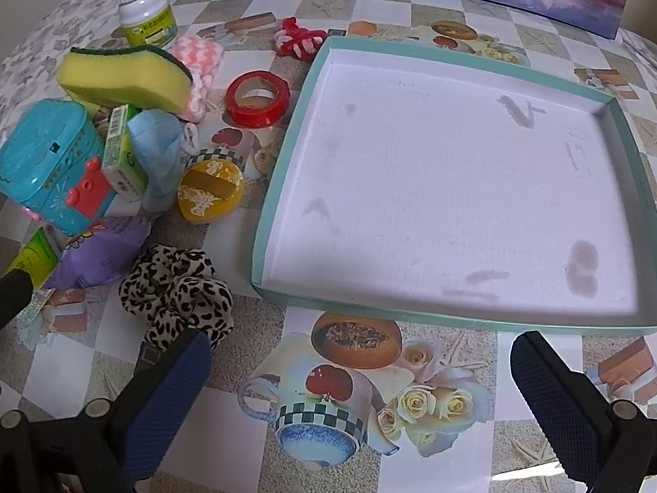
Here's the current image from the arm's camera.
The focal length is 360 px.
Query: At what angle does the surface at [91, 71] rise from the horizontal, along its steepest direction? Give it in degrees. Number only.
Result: 38
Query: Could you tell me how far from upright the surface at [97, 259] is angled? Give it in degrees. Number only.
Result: 22
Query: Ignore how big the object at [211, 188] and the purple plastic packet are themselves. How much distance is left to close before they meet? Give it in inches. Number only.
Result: 0.9
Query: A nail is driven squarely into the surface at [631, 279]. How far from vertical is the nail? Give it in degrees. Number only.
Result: 2
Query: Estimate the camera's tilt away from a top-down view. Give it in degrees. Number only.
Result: 24
